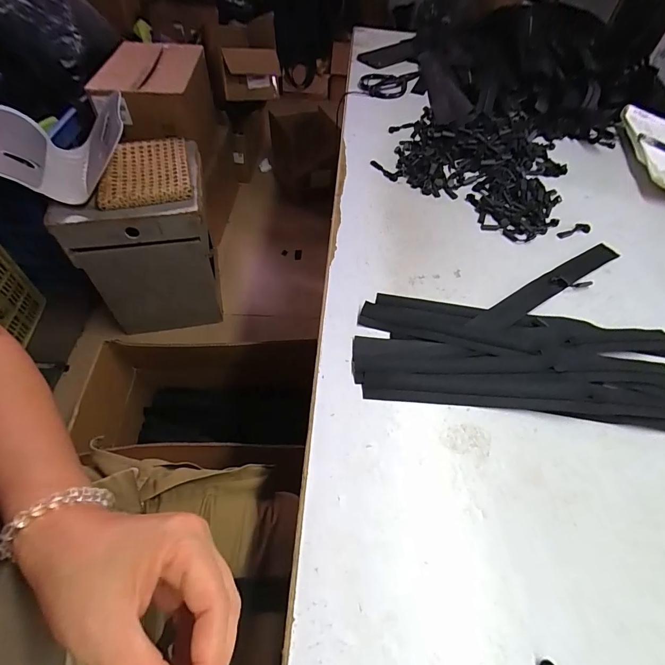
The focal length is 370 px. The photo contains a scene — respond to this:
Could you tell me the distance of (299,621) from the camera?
270 mm

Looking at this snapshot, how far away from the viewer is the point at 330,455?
340 millimetres

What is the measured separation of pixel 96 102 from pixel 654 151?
1.38m

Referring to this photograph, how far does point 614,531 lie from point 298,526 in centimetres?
26.5

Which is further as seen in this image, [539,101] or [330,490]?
[539,101]

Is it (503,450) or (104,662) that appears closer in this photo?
(104,662)

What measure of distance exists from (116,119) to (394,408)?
1.13 metres

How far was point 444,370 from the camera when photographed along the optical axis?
39.6cm

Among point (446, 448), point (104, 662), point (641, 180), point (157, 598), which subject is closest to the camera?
point (104, 662)

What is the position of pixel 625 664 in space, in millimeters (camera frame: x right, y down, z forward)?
(206, 234, 261)

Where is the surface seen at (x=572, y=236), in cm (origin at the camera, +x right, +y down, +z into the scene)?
(35.2, -14.1, 54.4)

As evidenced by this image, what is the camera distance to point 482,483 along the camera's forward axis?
33.4 centimetres

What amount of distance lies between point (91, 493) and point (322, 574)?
0.578 feet

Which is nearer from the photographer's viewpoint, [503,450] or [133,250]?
[503,450]

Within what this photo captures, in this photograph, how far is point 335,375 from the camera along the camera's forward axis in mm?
389

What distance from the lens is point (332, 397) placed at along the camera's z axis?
375 millimetres

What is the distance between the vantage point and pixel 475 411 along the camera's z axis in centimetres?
37.5

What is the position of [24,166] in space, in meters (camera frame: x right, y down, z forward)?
(-0.787, -0.423, 0.947)

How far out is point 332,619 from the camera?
27.2cm

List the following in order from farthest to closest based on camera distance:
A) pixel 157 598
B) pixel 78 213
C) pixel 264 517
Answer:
1. pixel 78 213
2. pixel 264 517
3. pixel 157 598

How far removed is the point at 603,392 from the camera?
37.8cm

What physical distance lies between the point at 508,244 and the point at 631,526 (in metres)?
0.36

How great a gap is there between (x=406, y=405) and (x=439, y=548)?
12.6 centimetres
